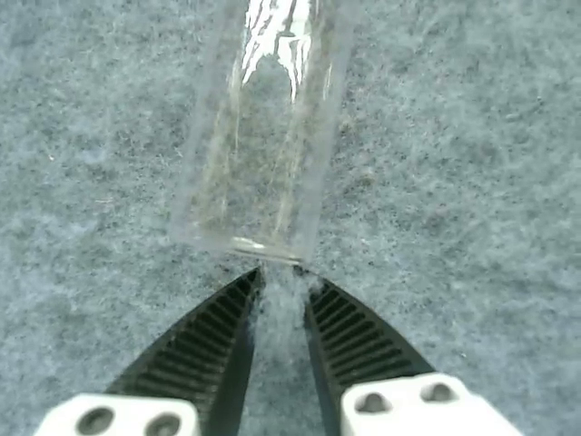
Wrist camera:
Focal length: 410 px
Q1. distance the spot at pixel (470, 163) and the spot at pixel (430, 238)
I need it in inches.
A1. roughly 1.1 in

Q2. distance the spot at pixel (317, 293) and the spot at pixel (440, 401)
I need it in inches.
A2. roughly 1.9 in

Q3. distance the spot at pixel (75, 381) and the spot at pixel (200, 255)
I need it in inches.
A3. roughly 2.3 in

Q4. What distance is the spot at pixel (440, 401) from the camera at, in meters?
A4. roughly 0.078 m

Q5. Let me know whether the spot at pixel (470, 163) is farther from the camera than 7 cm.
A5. yes

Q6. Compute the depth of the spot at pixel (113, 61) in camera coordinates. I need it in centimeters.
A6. roughly 14.5 cm

